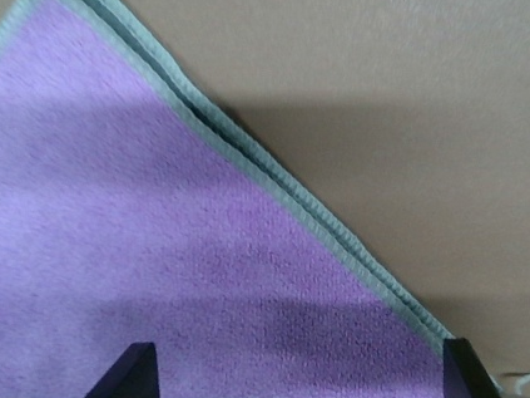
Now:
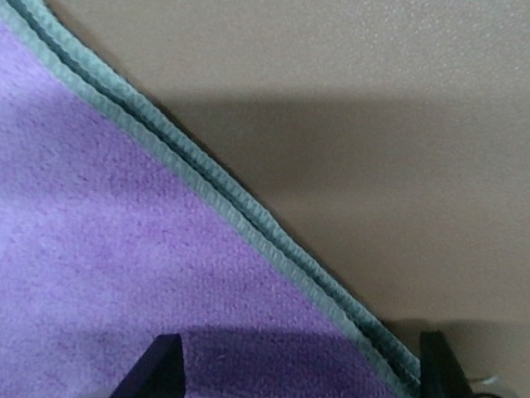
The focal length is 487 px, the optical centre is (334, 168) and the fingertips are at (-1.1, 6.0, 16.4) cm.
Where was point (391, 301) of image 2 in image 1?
[424, 280]
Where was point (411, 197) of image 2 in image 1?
[433, 188]
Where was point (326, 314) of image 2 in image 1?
[373, 291]
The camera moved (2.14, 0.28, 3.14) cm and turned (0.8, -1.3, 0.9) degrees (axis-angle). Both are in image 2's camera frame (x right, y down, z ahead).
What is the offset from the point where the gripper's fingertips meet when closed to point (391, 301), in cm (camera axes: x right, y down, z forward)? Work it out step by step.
Match in image 1: (424, 280)
Lens distortion: small
Without the rotation = (424, 280) rotated by (-0.8, 1.3, -0.9) degrees = (438, 286)
Parallax in x = 438 − 391 = 47 px
Pixels from centre = 438 − 334 = 104 px
Depth = (focal length × move right − pixels from centre × move ahead) ÷ parallax = (487 × 2.14 − 104 × 3.14) ÷ 47 = (1042.18 − 326.56) ÷ 47 = 715.62 ÷ 47 = 15.2 cm
Right of the camera = (x − centre x) × depth ÷ focal length = (391 − 334) × 15.2 ÷ 487 = 1.8 cm
Down from the camera = (y − centre y) × depth ÷ focal length = (301 − 168) × 15.2 ÷ 487 = 4.2 cm
Offset = (right, down, depth) − fingertips = (1.8, 4.2, 15.2) − (-1.1, 6.0, 16.4) = (2.9, -1.8, -1.2) cm
Between the fingers? no
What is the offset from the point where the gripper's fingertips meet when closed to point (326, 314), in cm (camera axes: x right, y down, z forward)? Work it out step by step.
Match in image 1: (373, 291)
Lens distortion: small
Without the rotation = (373, 291) rotated by (-0.8, 1.3, -0.9) degrees = (386, 298)
Parallax in x = 386 − 326 = 60 px
Pixels from centre = 386 − 334 = 52 px
Depth = (focal length × move right − pixels from centre × move ahead) ÷ parallax = (487 × 2.14 − 52 × 3.14) ÷ 60 = (1042.18 − 163.28) ÷ 60 = 878.9 ÷ 60 = 14.6 cm
Right of the camera = (x − centre x) × depth ÷ focal length = (326 − 334) × 14.6 ÷ 487 = -0.2 cm
Down from the camera = (y − centre y) × depth ÷ focal length = (314 − 168) × 14.6 ÷ 487 = 4.4 cm
Offset = (right, down, depth) − fingertips = (-0.2, 4.4, 14.6) − (-1.1, 6.0, 16.4) = (0.9, -1.6, -1.8) cm
Between the fingers? maybe
